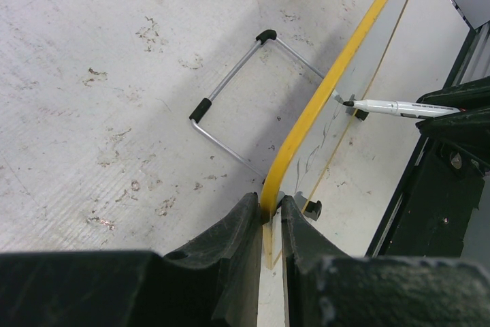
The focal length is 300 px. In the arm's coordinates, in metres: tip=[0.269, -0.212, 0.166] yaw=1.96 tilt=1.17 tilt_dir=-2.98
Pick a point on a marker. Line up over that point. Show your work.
Marker: pixel (395, 106)
Going straight down, the gripper lands at: (200, 216)
Offset right in the picture ≈ 0.086 m
Offset up in the picture ≈ 0.066 m
Picture right, in the arm's axes = (cos(yaw), sin(yaw)) = (cos(1.96), sin(1.96)) = (-0.379, 0.925)
Picture up, in the arm's axes = (-sin(yaw), cos(yaw)) = (-0.925, -0.379)
Move = offset right × picture right + offset up × picture up = 0.086 × (-0.379, 0.925) + 0.066 × (-0.925, -0.379) = (-0.094, 0.055) m
New position = tip + move = (0.269, -0.212) + (-0.094, 0.055) = (0.175, -0.157) m
Length of the move = √((-0.094)² + 0.055²) = 0.109 m
Lined up to begin with (within 0.02 m)? 0.109 ≥ 0.02, so no
